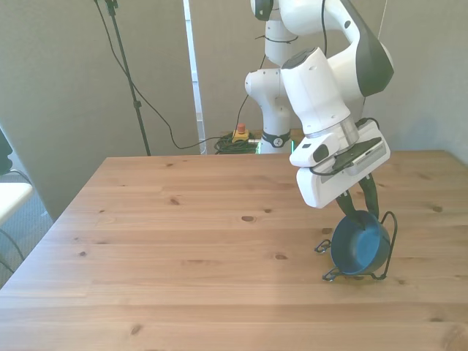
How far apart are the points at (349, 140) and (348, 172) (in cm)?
6.5
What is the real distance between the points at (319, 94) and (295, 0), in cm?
29.1
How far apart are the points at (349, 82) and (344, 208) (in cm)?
23.1
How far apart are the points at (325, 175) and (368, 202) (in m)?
0.135
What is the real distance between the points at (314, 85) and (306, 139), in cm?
10.2
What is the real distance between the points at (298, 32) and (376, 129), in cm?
30.2
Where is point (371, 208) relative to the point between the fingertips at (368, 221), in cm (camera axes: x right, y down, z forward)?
1.0, -2.4, 0.5
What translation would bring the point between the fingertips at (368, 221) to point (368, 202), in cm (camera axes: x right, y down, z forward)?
0.3, -3.6, 0.3
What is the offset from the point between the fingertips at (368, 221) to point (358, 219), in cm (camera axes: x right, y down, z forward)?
-2.9, -0.6, -2.2
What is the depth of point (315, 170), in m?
0.490
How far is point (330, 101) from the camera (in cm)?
47.2
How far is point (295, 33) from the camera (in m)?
0.679
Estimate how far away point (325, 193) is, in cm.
50.9
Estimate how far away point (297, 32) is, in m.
0.672
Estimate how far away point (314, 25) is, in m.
0.635
